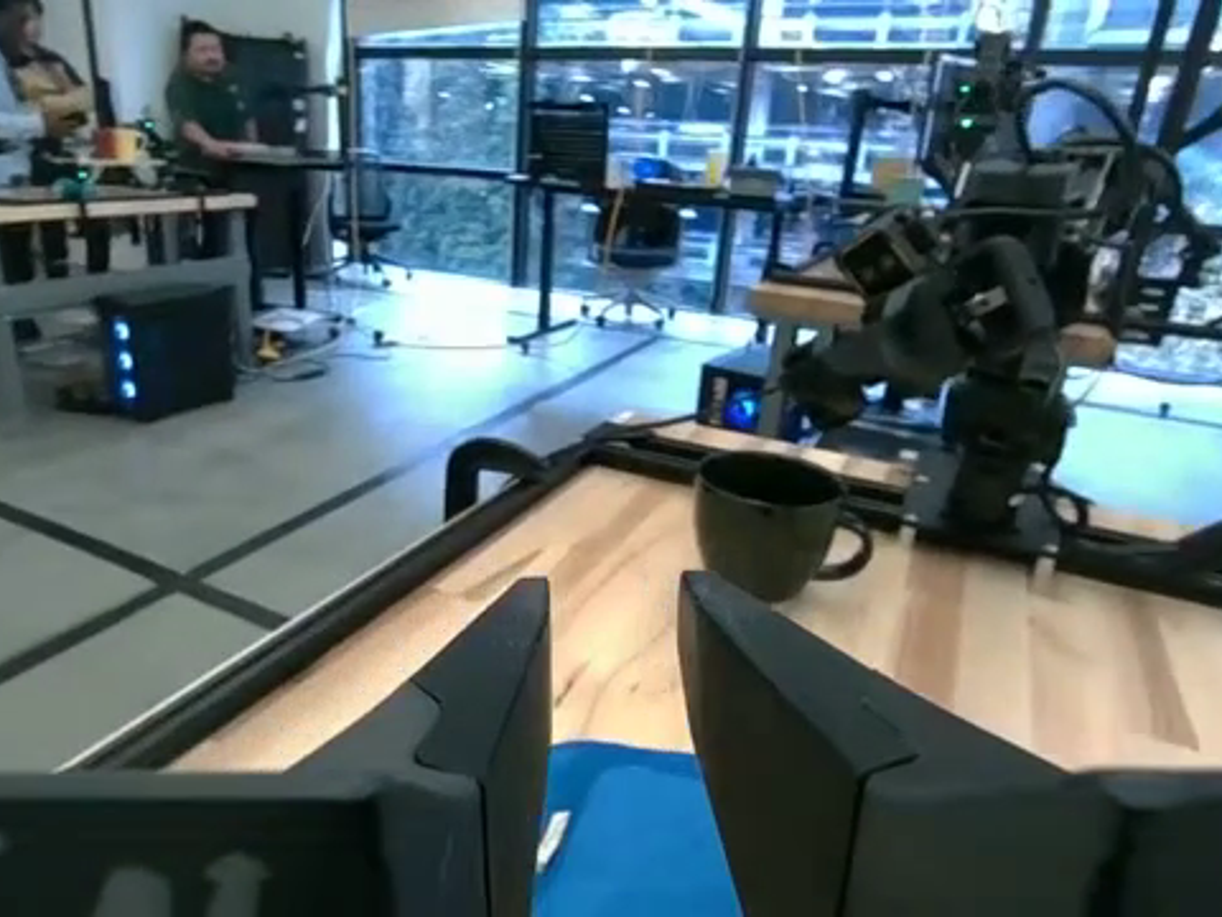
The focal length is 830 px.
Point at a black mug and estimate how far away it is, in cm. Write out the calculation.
Position in the image: (772, 513)
Endpoints: (696, 526), (864, 526)
Apparent size = 864 - 696 = 168 px
Physical size ≈ 12.3 cm
Depth = focal length · physical size / apparent size = 830 · 12.3 / 168 = 60.8 cm
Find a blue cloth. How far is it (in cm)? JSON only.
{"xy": [637, 864], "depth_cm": 37.2}
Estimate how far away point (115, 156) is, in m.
3.444
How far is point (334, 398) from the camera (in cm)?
393.1
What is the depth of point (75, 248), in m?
3.504
